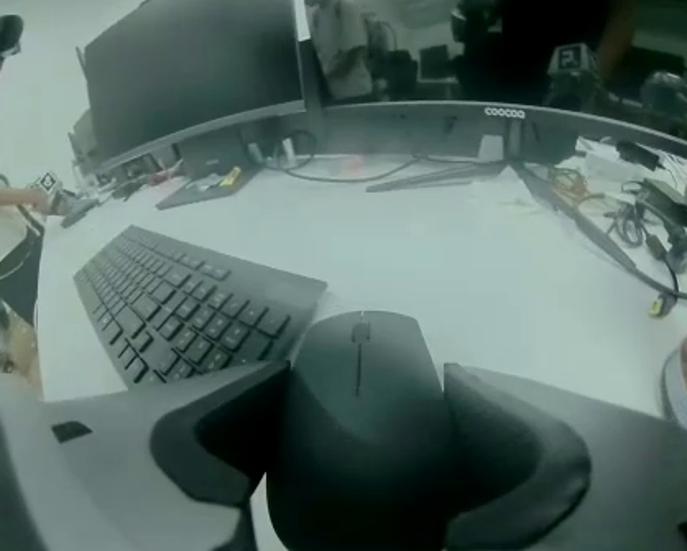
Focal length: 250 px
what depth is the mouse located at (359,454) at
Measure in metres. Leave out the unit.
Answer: 0.082
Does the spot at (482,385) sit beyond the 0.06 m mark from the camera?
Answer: Yes.
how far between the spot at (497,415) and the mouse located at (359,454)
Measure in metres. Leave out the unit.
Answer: 0.050
